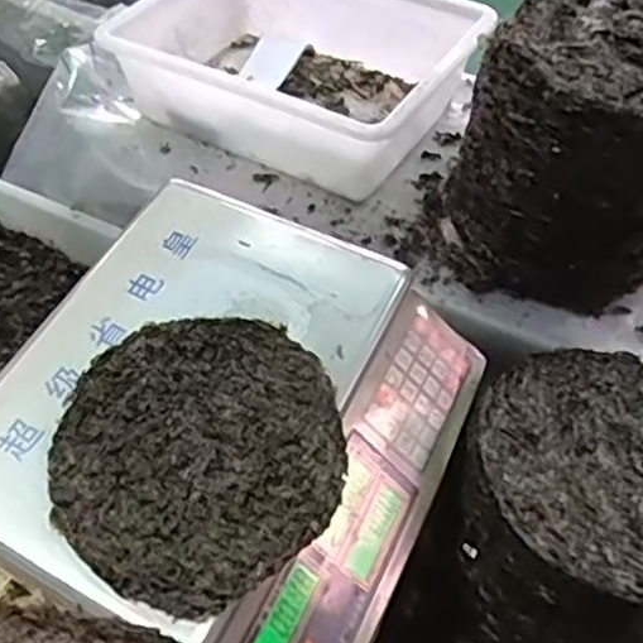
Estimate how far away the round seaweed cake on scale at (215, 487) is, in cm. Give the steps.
Endpoints: (199, 317), (199, 619)
Physical size ~ 19.7 cm
Size in pixels = 619 - 317 = 302 px
Focal length ~ 770 px
Distance from the camera = focal length * physical size / size in pixels = 770 * 19.7 / 302 = 50.2 cm
